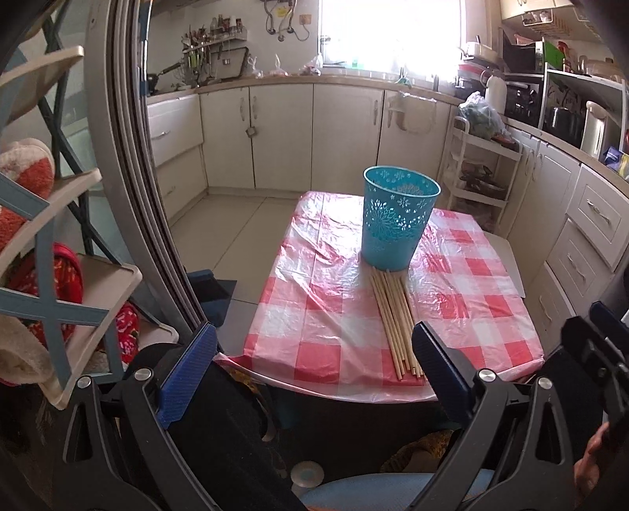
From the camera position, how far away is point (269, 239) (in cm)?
122.5

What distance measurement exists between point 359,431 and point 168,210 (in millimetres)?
1393

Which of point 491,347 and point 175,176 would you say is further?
point 175,176

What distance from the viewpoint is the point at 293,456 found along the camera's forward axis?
48.8 cm

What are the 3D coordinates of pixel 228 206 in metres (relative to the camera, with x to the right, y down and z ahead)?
(-0.538, -0.311, 1.465)

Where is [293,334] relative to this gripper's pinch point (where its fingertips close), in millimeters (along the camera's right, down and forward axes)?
(-25, 72, 186)

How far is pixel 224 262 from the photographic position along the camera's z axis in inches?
42.41

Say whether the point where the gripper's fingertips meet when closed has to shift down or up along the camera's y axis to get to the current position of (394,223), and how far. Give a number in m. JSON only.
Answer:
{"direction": "up", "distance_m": 0.084}

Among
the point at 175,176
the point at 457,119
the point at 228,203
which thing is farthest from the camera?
the point at 228,203

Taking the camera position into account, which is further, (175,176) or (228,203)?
(228,203)

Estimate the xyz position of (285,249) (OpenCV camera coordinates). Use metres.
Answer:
(-0.051, -0.011, 0.461)

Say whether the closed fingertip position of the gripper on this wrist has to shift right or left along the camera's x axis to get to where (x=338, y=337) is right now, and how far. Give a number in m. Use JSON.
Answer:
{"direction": "right", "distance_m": 0.035}

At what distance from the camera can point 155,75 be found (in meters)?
0.915

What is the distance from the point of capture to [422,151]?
1.146 meters

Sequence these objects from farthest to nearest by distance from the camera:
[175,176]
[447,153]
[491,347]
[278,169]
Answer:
[278,169] > [175,176] > [447,153] > [491,347]

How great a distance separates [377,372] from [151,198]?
0.467 m

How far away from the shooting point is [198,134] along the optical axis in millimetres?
1252

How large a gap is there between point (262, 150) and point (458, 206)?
116.3cm

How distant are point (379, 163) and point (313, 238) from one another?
973 mm

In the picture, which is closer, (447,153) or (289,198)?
(447,153)

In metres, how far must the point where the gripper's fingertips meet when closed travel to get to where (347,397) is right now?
0.186

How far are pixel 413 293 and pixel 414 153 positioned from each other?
1.072 meters

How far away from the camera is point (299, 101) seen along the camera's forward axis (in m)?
1.115

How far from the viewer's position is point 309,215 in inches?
22.15

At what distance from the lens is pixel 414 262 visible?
448mm

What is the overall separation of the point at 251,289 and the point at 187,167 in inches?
35.74

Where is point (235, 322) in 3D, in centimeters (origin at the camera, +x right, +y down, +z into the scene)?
(-28.4, 24.6, 83.5)
